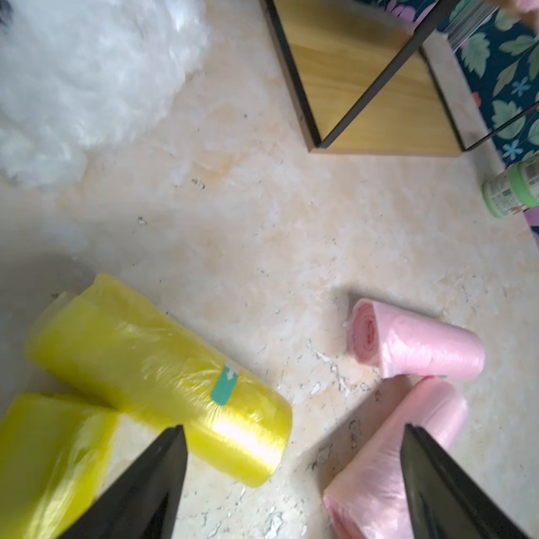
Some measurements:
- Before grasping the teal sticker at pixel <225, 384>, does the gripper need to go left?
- Yep
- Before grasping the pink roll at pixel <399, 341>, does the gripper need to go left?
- Nope
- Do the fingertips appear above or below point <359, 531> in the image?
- Above
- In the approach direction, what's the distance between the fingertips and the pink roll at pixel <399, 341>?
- 13.1 cm
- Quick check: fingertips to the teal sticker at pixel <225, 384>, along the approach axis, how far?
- 6.2 cm
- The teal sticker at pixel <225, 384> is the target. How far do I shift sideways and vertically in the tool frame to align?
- 4.1 cm left, 4.1 cm down
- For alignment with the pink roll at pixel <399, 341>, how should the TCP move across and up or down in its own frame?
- 8.1 cm right, 6.9 cm down
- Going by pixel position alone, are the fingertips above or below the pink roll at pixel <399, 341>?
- Below
